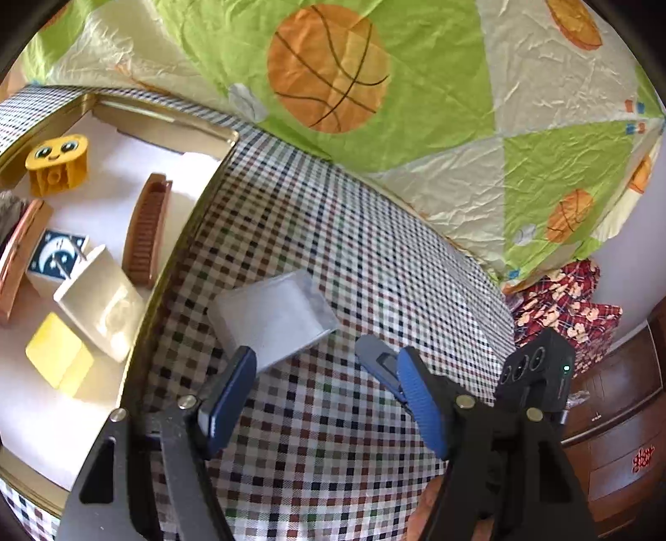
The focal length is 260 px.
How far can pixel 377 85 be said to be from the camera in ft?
0.793

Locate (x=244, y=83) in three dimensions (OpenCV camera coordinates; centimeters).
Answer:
(-10.4, -22.7, 23.5)

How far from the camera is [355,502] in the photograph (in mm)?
127

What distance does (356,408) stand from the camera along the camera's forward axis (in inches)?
6.92

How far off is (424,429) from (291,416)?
0.329ft

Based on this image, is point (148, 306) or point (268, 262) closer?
point (148, 306)

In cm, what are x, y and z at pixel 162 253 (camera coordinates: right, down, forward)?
(-11.5, -1.3, 14.6)

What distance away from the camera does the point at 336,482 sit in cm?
13.2

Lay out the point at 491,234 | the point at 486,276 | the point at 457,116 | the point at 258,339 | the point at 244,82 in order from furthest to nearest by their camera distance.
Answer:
1. the point at 486,276
2. the point at 491,234
3. the point at 457,116
4. the point at 244,82
5. the point at 258,339

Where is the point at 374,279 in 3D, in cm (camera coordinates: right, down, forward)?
(4.4, 0.9, 27.3)

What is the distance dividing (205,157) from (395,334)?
0.257m

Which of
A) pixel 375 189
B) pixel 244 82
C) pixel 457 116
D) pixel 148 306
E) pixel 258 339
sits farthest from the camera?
pixel 375 189

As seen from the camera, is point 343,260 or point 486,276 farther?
point 486,276

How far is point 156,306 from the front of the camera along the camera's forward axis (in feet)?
0.331

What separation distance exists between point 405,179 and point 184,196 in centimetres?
29.8

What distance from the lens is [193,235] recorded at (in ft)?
0.544

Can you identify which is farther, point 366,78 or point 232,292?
point 366,78

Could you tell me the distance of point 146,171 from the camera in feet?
0.558

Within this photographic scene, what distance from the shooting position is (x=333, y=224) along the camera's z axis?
286 mm

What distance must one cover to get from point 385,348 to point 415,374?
0.070 metres

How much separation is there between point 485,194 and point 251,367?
432mm

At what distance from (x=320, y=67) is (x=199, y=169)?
175mm

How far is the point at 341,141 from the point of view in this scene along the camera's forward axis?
30.5 centimetres
